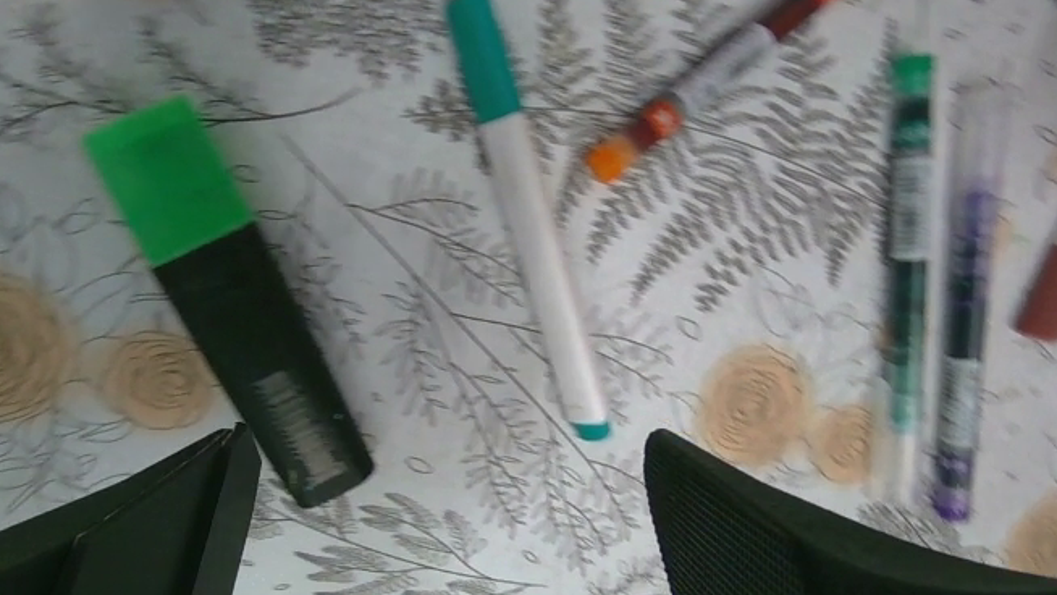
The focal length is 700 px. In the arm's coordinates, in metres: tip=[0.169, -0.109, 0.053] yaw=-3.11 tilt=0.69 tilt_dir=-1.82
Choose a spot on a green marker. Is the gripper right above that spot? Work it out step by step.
Green marker: pixel (154, 156)
Going straight down, the gripper lands at: (411, 381)
Offset right in the image ≈ -0.059 m
Offset up in the image ≈ 0.059 m
Image right, in the arm's axes = (cos(yaw), sin(yaw)) = (cos(-3.11), sin(-3.11)) = (-1.000, -0.032)
Image up, in the arm's axes = (-sin(yaw), cos(yaw)) = (0.032, -1.000)
Move = offset right × image right + offset up × image up = -0.059 × (-1.000, -0.032) + 0.059 × (0.032, -1.000) = (0.061, -0.057) m
New position = tip + move = (0.169, -0.109) + (0.061, -0.057) = (0.230, -0.166) m
Distance to move = √(0.061² + (-0.057)²) = 0.083 m
Lined up (within 0.02 m)? 0.083 ≥ 0.02, so no
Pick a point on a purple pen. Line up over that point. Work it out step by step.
Purple pen: pixel (983, 97)
Going straight down, the gripper lands at: (411, 381)
Offset right in the image ≈ 0.178 m
Offset up in the image ≈ 0.080 m
Image right, in the arm's axes = (cos(yaw), sin(yaw)) = (cos(-3.11), sin(-3.11)) = (-1.000, -0.032)
Image up, in the arm's axes = (-sin(yaw), cos(yaw)) = (0.032, -1.000)
Move = offset right × image right + offset up × image up = 0.178 × (-1.000, -0.032) + 0.080 × (0.032, -1.000) = (-0.175, -0.086) m
New position = tip + move = (0.169, -0.109) + (-0.175, -0.086) = (-0.006, -0.195) m
Distance to move = √((-0.175)² + (-0.086)²) = 0.195 m
Already lined up (within 0.02 m)? 0.195 ≥ 0.02, so no
